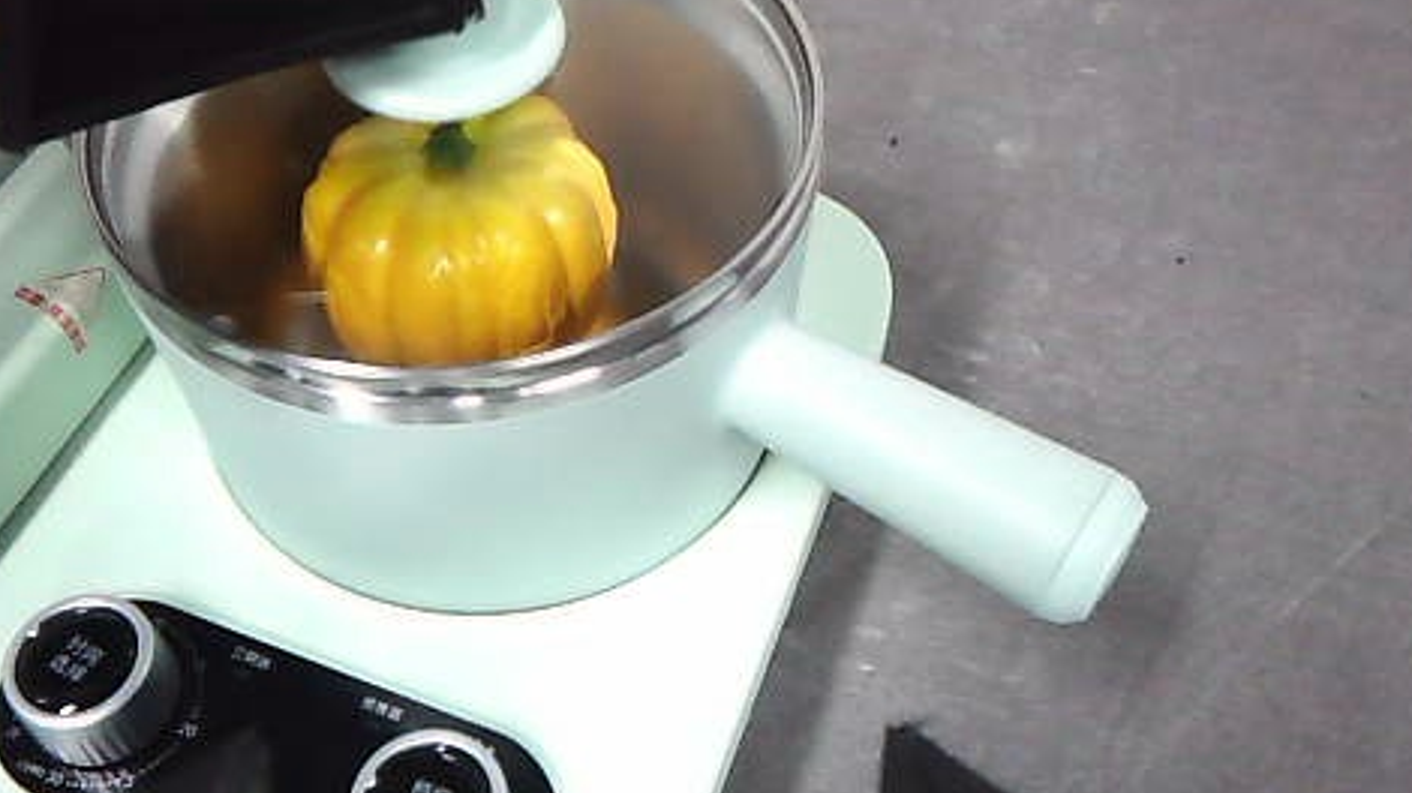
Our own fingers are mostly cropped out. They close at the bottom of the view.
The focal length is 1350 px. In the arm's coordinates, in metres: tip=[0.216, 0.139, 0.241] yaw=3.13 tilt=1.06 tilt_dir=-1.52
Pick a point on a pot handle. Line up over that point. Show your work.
Pot handle: at (1007, 503)
Where the gripper would land: below the image
Offset right in the image ≈ 0.072 m
Offset up in the image ≈ 0.101 m
Image right, in the arm's axes = (cos(yaw), sin(yaw)) = (cos(3.13), sin(3.13)) = (-1.000, 0.012)
Image up, in the arm's axes = (-sin(yaw), cos(yaw)) = (-0.012, -1.000)
Move = offset right × image right + offset up × image up = 0.072 × (-1.000, 0.012) + 0.101 × (-0.012, -1.000) = (-0.073, -0.100) m
Target = tip + move = (0.216, 0.139) + (-0.073, -0.100) = (0.143, 0.039) m
Distance to move = √((-0.073)² + (-0.100)²) = 0.124 m
Lined up already (within 0.02 m)? 0.124 ≥ 0.02, so no
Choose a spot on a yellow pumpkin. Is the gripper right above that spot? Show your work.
Yellow pumpkin: at (461, 238)
Where the gripper would land: below the image
Offset right in the image ≈ -0.038 m
Offset up in the image ≈ 0.191 m
Image right, in the arm's axes = (cos(yaw), sin(yaw)) = (cos(3.13), sin(3.13)) = (-1.000, 0.012)
Image up, in the arm's axes = (-sin(yaw), cos(yaw)) = (-0.012, -1.000)
Move = offset right × image right + offset up × image up = -0.038 × (-1.000, 0.012) + 0.191 × (-0.012, -1.000) = (0.036, -0.191) m
Target = tip + move = (0.216, 0.139) + (0.036, -0.191) = (0.252, -0.052) m
Distance to move = √(0.036² + (-0.191)²) = 0.194 m
Lined up (within 0.02 m)? 0.194 ≥ 0.02, so no
